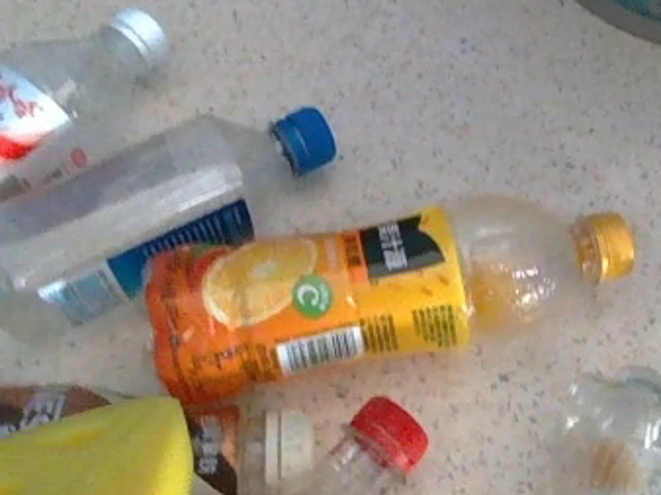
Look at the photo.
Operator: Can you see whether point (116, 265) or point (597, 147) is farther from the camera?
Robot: point (597, 147)
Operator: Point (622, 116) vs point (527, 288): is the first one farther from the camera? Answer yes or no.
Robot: yes
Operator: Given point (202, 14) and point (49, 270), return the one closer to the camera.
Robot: point (49, 270)
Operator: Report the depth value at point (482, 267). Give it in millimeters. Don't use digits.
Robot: three hundred four millimetres
